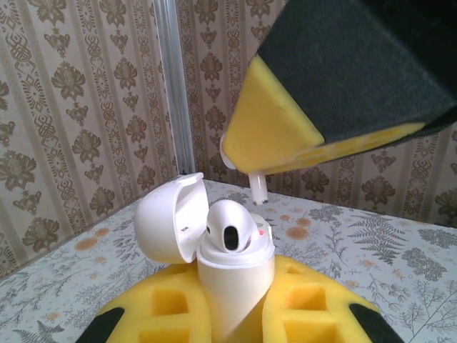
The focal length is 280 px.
> Would the metal corner post at <180, 103> need a longer hook than the tiny white earbud at <230, 224> to pull it in to the camera?
yes
> Suppose a cable pulls the lid at <170, 216> and the metal corner post at <180, 103> toward the lens at the same speed. Does the metal corner post at <180, 103> arrive first?
no
